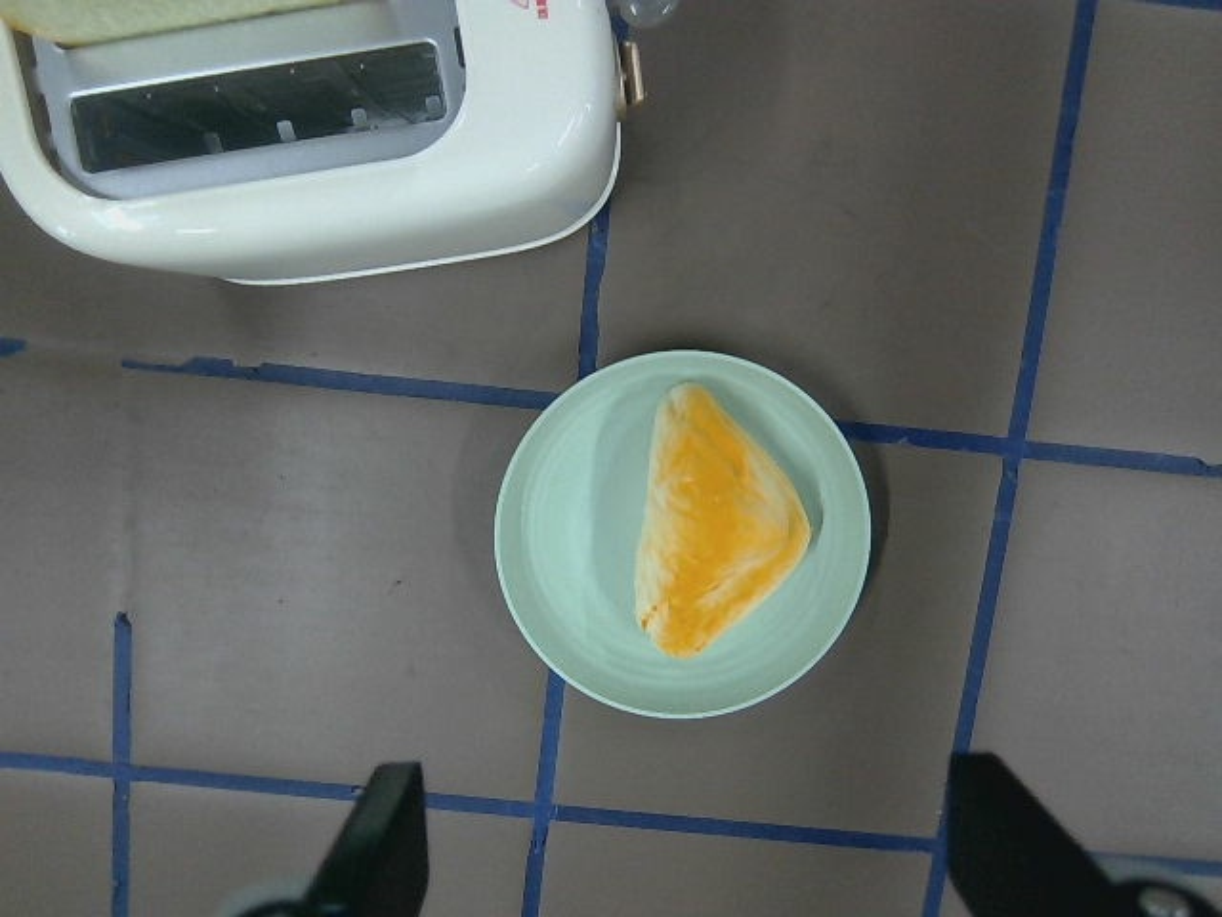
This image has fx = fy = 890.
| the green plate - width (metres) | 0.200 |
| estimated depth of the triangular pastry seen at <728, 526> (metres) | 0.441 |
| distance from camera to the green plate (metres) | 0.482 |
